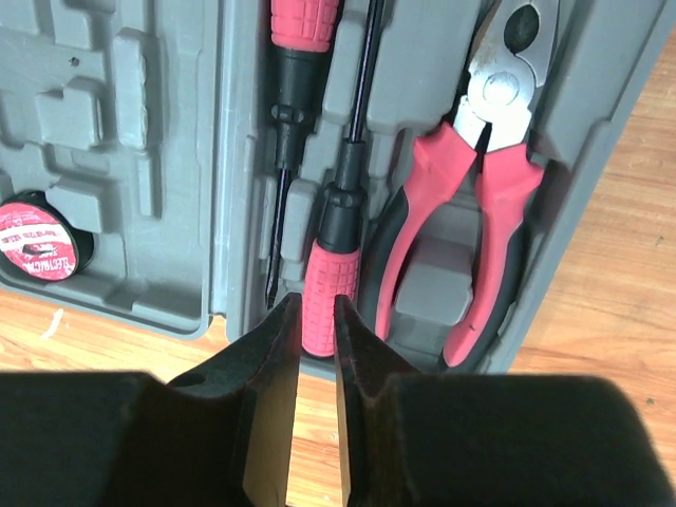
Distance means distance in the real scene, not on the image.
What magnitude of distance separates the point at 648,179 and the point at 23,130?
0.835ft

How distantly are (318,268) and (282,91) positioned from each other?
6.7 centimetres

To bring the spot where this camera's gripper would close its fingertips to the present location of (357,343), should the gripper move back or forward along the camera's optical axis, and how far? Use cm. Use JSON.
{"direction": "back", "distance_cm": 5.2}

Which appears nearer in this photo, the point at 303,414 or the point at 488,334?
the point at 488,334

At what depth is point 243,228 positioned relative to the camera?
0.166 meters

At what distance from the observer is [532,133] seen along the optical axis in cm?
13.4

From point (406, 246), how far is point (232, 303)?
81mm

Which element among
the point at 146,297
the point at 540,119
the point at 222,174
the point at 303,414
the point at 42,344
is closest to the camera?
the point at 540,119

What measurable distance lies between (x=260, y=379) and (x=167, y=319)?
0.446ft

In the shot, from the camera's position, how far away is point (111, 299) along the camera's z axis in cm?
20.1

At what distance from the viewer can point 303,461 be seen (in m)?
0.252

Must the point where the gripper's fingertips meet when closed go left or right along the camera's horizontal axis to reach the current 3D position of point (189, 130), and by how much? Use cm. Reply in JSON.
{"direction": "left", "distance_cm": 5.4}

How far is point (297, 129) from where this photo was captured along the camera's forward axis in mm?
147

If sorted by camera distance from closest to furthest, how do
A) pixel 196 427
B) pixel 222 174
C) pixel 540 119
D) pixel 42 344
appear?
pixel 196 427, pixel 540 119, pixel 222 174, pixel 42 344

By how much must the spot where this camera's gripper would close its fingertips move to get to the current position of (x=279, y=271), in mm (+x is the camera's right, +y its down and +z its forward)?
(-18, -10, 29)

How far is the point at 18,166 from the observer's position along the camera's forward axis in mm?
186

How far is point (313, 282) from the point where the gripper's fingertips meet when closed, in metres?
0.020

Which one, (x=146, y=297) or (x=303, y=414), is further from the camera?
(x=303, y=414)

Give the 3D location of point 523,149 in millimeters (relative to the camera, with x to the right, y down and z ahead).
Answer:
(60, -32, 130)

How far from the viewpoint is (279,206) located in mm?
162

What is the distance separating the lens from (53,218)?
0.610 ft

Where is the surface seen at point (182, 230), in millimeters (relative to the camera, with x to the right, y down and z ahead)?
(-72, -9, 192)

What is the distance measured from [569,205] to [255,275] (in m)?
0.122

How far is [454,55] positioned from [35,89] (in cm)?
16.8

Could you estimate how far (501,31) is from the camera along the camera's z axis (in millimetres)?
120

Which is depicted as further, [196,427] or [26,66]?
[26,66]

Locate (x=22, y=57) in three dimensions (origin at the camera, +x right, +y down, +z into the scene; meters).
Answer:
(-0.128, -0.079, 0.166)
